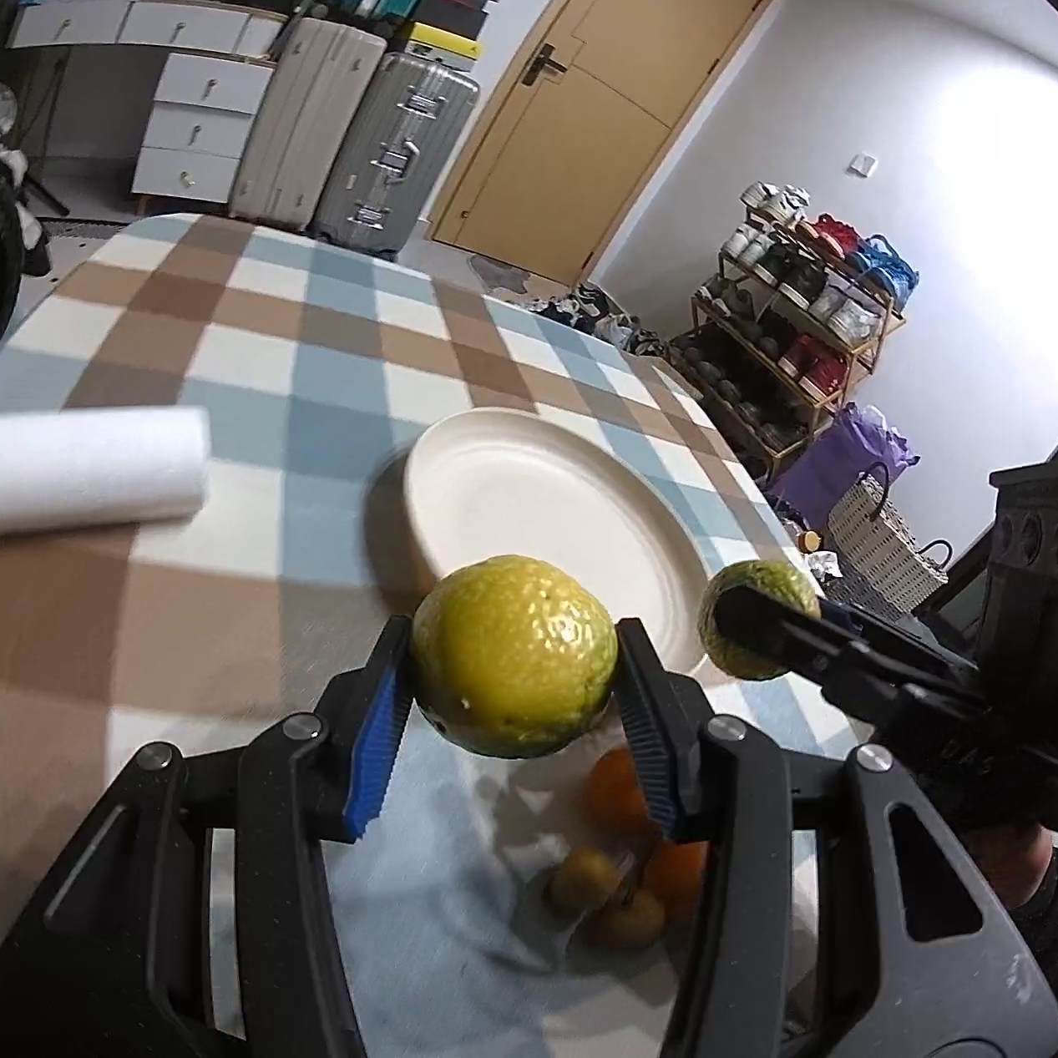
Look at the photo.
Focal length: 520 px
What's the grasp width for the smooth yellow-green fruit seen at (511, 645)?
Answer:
1.7 in.
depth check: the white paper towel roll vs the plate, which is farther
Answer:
The plate.
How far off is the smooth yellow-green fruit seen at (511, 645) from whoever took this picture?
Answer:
3.9 in.
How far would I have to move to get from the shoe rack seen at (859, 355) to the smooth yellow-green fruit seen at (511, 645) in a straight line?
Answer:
67.7 in.
